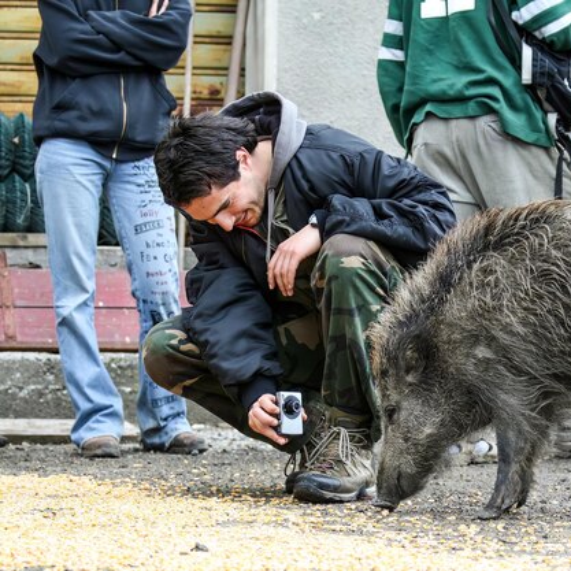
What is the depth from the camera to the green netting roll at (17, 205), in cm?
1105.8
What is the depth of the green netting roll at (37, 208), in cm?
1113.4
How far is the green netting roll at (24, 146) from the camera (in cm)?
1114.6
